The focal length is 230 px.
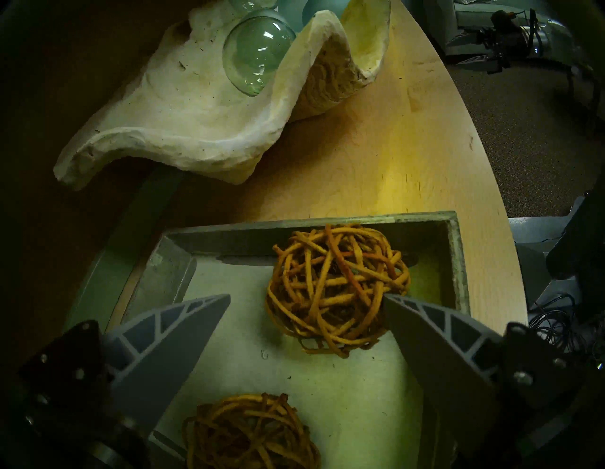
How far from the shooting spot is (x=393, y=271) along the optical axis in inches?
4.64

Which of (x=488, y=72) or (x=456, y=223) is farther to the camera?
(x=488, y=72)

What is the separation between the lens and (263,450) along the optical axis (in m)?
0.09

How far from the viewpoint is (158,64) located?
0.27 meters

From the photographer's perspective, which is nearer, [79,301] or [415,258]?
[415,258]

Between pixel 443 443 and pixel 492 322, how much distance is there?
8.6 cm

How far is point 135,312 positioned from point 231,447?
0.572 ft

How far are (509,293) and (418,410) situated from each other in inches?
4.00

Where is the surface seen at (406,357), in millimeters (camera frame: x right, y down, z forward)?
(42, 48, 86)

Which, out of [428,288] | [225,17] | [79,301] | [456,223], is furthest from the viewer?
[225,17]

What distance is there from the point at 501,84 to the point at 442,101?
1.92 m

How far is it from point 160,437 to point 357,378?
7.29 inches

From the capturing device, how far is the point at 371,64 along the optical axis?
225 mm

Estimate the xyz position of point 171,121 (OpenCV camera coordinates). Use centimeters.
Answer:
(-15.5, -13.5, 25.0)

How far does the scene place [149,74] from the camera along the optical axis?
0.26 meters

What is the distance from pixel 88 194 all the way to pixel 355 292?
0.35 m

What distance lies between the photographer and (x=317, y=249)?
12.5 centimetres

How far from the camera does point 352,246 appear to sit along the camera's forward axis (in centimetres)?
12.6

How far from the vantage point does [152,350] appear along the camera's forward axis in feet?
0.21

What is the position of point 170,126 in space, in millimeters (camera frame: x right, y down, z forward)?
(-150, -125, 241)

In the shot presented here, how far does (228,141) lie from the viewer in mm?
165

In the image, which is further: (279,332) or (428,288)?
(279,332)

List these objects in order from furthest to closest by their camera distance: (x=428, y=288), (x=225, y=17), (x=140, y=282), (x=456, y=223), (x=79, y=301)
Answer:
(x=225, y=17), (x=79, y=301), (x=140, y=282), (x=428, y=288), (x=456, y=223)
